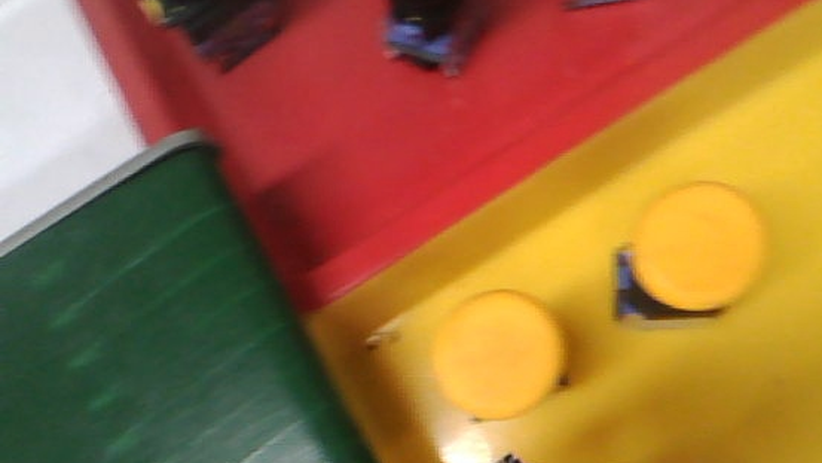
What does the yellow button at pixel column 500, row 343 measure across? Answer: 3.7cm.
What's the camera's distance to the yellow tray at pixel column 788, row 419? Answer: 27.3cm.
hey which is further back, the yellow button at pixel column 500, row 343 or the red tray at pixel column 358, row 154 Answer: The red tray.
